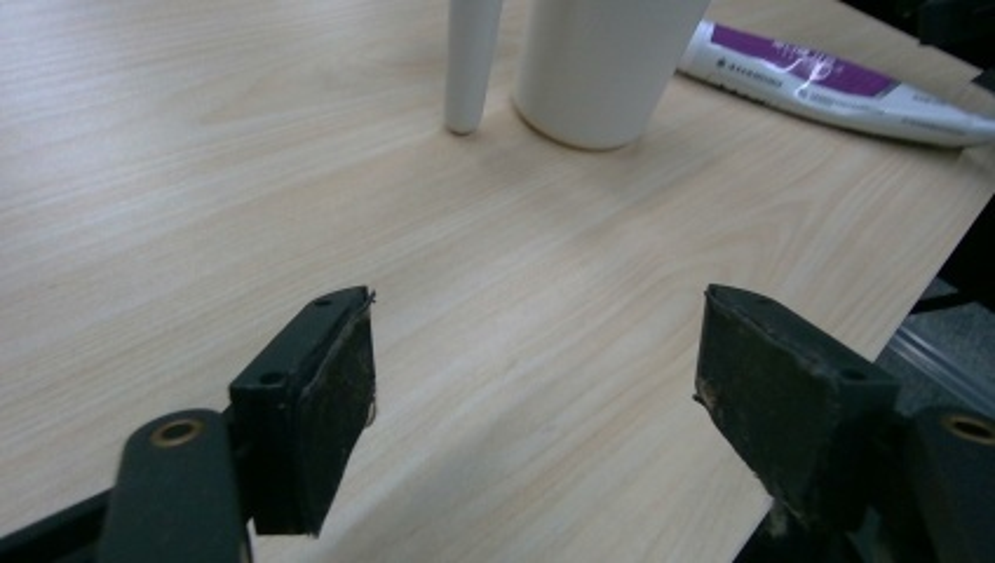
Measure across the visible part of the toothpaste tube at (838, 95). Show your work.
True size ≈ 3.5 cm
Edges: (829, 123), (848, 65)
Size in the image = √((848 - 829)² + (123 - 65)²) = 61 px
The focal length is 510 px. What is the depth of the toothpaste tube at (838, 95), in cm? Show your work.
Depth = focal length × true size / size in the image = 510 × 3.5 / 61 = 29.3 cm
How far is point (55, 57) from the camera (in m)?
0.219
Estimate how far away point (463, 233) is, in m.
0.197
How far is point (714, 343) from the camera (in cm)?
9.3
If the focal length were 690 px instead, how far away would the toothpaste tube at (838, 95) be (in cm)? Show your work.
Depth = focal length × true size / size in the image = 690 × 3.5 / 61 = 39.6 cm
